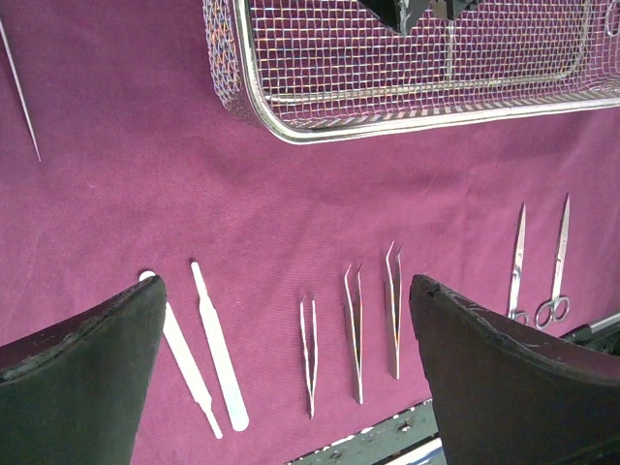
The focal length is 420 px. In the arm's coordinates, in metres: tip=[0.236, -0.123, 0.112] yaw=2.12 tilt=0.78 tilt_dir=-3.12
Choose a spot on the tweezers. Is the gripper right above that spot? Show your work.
Tweezers: at (354, 319)
Going straight down, the gripper lands at: (209, 229)
Gap right in the picture ≈ 0.104 m
Gap up in the picture ≈ -0.078 m
Picture right, in the arm's axes = (cos(yaw), sin(yaw)) = (cos(2.12), sin(2.12)) = (-0.522, 0.853)
Picture up, in the arm's axes = (-sin(yaw), cos(yaw)) = (-0.853, -0.522)
Move = gap right × picture right + gap up × picture up = 0.104 × (-0.522, 0.853) + (-0.078) × (-0.853, -0.522) = (0.012, 0.129) m
New position = tip + move = (0.236, -0.123) + (0.012, 0.129) = (0.248, 0.006) m
Distance to move = √(0.012² + 0.129²) = 0.130 m
Lined up (within 0.02 m)? 0.130 ≥ 0.02, so no
